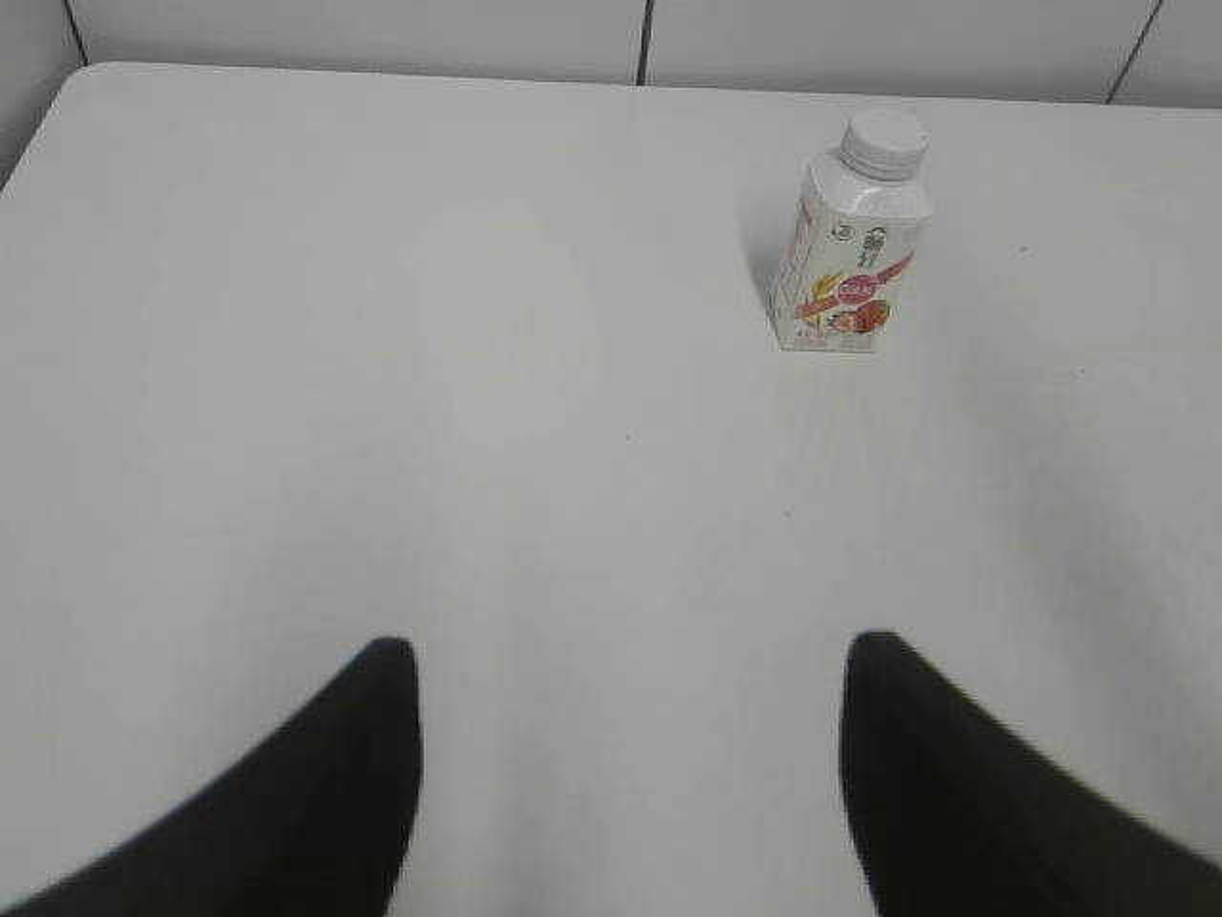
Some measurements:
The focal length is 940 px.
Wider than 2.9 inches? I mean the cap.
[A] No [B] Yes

A

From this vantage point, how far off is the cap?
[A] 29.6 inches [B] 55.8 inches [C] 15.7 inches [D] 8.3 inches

C

